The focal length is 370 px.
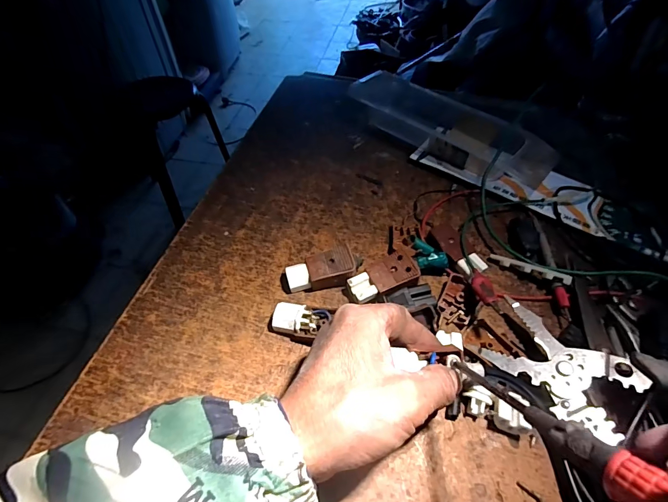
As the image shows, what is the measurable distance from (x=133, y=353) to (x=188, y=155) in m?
1.752

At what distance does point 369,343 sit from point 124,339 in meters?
0.199

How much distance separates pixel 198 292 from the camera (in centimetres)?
31.8

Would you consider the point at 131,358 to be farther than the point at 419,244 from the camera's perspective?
No

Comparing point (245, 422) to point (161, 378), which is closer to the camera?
point (245, 422)

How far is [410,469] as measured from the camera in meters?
0.242

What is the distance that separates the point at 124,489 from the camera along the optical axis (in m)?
0.152

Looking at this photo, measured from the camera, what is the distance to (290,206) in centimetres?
38.6

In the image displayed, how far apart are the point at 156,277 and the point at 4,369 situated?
1235 mm

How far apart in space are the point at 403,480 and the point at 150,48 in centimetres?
185.3

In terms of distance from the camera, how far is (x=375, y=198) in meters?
0.399

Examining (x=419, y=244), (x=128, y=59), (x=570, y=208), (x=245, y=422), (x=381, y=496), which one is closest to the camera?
(x=245, y=422)

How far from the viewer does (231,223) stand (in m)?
0.368

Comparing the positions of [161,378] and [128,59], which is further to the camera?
[128,59]

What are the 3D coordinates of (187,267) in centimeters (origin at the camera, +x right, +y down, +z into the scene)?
(-13.1, 1.5, 33.3)

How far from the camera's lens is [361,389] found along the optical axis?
0.194 metres

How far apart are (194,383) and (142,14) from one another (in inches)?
67.94

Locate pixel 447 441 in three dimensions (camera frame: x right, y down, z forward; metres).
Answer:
(0.078, 0.130, 0.254)

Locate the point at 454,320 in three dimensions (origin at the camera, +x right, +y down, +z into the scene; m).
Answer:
(0.100, 0.057, 0.308)

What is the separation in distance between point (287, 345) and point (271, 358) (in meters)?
0.016

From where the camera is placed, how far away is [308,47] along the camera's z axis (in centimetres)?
256.7

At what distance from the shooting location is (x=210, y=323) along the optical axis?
301 mm

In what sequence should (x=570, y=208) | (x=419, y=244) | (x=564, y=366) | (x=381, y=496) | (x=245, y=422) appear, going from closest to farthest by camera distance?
(x=245, y=422) < (x=381, y=496) < (x=564, y=366) < (x=419, y=244) < (x=570, y=208)
